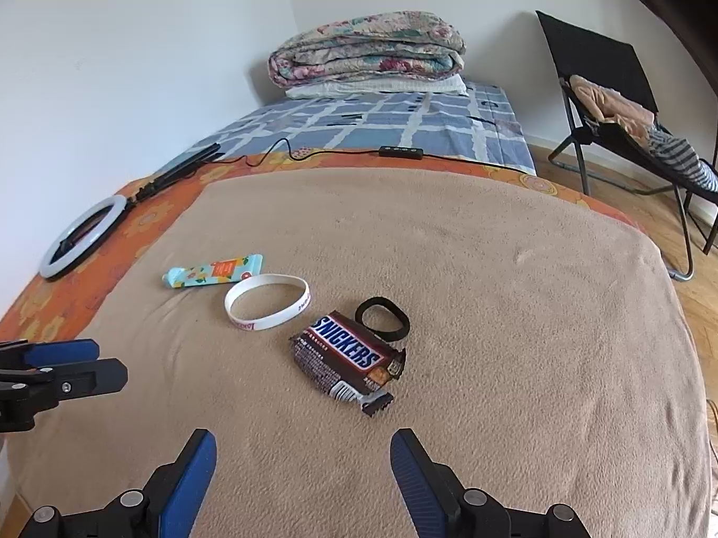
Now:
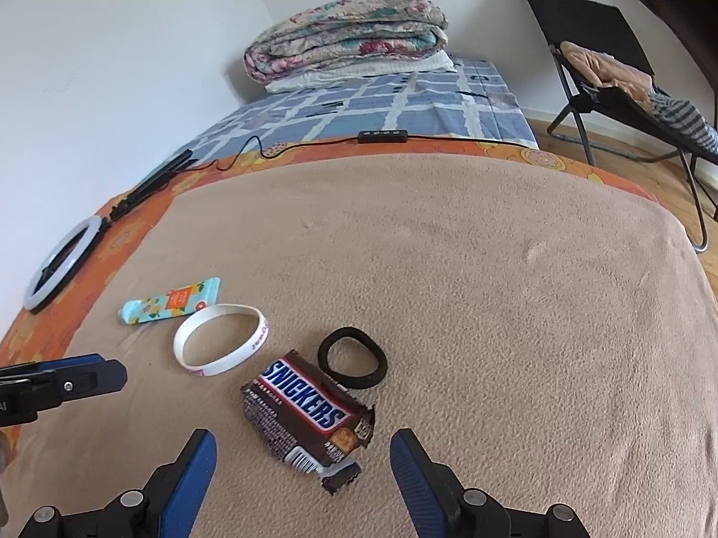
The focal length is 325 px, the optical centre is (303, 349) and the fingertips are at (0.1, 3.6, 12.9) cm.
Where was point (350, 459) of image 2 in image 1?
[384, 389]
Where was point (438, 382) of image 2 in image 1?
[447, 341]
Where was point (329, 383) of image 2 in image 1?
[367, 334]
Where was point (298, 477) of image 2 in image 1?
[340, 406]
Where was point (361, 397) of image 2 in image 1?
[392, 345]
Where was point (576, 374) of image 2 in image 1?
[552, 345]
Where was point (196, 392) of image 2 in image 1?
[245, 343]
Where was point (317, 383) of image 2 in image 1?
[358, 334]
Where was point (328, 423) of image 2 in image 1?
[366, 364]
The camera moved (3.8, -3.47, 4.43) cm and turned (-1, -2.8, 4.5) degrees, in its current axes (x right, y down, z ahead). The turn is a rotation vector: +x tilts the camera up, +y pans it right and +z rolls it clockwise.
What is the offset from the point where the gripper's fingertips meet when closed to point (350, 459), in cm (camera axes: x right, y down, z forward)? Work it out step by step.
In image 1: (384, 389)
Lens distortion: small
With the camera's turn undone = (384, 389) rotated by (1, 2.8, -4.5) degrees = (404, 377)
Disparity in y = 377 - 459 = -82 px
Pixels from centre = 377 - 349 = 28 px
Depth = (focal length * move down - pixels from centre * move ahead) / disparity = (325 * (-3.47) - 28 * 4.43) / (-82) = (-1127.75 - 124.04) / (-82) = -1251.79 / (-82) = 15.3 cm
Right of the camera ~ 2.3 cm
Down from the camera ~ 5.4 cm
From the fingertips = (right, down, depth) - fingertips = (2.3, 5.4, 15.3) - (0.1, 3.6, 12.9) = (2.2, 1.8, 2.4) cm
Between the fingers? no
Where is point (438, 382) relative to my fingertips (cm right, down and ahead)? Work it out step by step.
In image 1: (447, 341)
Lens distortion: too large to triangulate
Depth ~ 15.8 cm
Right of the camera ~ 7.0 cm
Down from the camera ~ 1.7 cm
From the fingertips = (right, down, depth) - fingertips = (7.0, 1.7, 15.8) - (0.1, 3.6, 12.9) = (6.9, -1.9, 2.9) cm
Between the fingers? no
